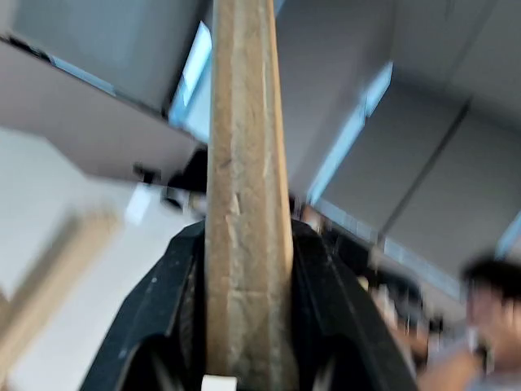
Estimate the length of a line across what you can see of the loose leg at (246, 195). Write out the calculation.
Real size ≈ 2.3 cm
Endpoints: (207, 195), (287, 195)
Apparent size = 287 - 207 = 80 px
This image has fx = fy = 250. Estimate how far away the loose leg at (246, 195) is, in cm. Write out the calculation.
Depth = focal length * real size / apparent size = 250 * 2.3 / 80 = 7.2 cm
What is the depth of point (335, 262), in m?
0.063
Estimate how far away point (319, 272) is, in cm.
6.1
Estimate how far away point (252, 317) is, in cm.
6.3
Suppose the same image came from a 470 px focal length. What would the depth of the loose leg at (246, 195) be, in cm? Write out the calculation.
Depth = focal length * real size / apparent size = 470 * 2.3 / 80 = 13.5 cm
